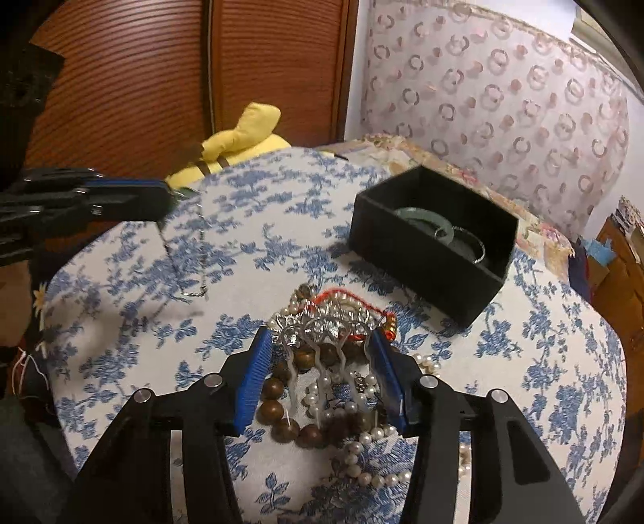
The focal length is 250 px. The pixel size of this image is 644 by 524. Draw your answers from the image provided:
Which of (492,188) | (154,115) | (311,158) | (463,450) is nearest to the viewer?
(463,450)

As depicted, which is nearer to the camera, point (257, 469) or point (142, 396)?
point (142, 396)

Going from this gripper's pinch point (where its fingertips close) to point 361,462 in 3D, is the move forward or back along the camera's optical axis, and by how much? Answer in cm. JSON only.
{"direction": "back", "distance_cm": 2.0}

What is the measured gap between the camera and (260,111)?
524 millimetres

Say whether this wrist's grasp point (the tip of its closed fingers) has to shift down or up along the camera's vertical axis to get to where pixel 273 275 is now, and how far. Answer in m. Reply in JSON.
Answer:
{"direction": "up", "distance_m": 0.034}

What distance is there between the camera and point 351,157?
99.5cm

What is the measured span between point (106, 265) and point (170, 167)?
0.66 meters

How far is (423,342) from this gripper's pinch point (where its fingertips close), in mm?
83

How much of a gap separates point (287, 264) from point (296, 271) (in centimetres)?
1.1

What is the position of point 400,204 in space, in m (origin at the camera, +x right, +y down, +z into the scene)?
(0.087, -0.073, 0.256)

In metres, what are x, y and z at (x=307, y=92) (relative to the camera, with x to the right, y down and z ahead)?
(-0.061, -0.819, 0.920)

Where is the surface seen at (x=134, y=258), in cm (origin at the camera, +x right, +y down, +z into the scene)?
(-19.5, -1.3, 20.7)

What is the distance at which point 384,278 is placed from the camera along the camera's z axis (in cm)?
20.5

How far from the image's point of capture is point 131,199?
0.284 ft

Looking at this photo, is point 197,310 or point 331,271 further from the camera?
point 331,271

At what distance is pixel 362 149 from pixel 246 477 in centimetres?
124.8

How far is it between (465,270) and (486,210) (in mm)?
123

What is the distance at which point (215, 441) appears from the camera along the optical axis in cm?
5.0

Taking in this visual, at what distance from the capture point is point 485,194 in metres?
0.99

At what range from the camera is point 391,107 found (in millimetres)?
1721

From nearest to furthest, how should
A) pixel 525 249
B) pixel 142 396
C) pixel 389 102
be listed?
pixel 142 396, pixel 525 249, pixel 389 102

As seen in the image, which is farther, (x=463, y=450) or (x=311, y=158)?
(x=311, y=158)

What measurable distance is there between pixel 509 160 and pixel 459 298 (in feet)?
6.50

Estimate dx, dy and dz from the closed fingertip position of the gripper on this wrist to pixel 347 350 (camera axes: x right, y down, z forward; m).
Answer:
(0.015, 0.011, 0.015)

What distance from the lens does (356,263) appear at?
0.22 meters

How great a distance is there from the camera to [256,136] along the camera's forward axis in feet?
1.87

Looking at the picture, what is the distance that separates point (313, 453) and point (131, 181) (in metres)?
0.17
